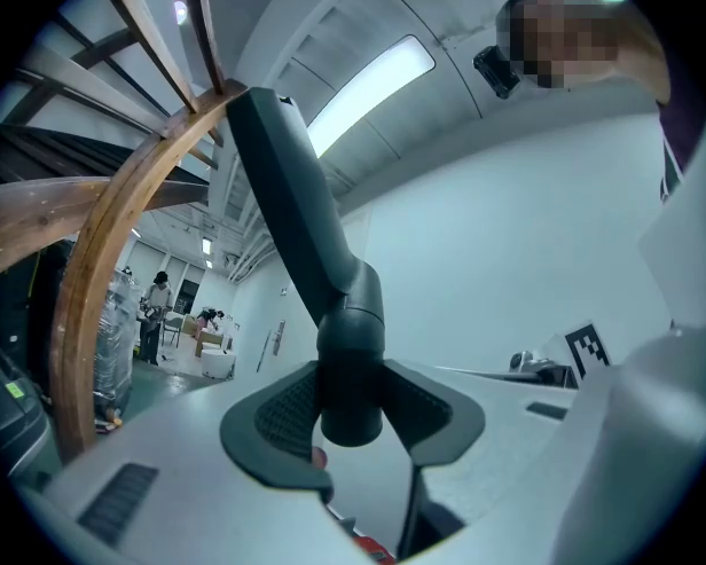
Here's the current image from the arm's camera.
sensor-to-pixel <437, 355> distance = 2 ft
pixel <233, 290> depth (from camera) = 19 ft
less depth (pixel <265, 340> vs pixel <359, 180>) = Pixel <359, 180>
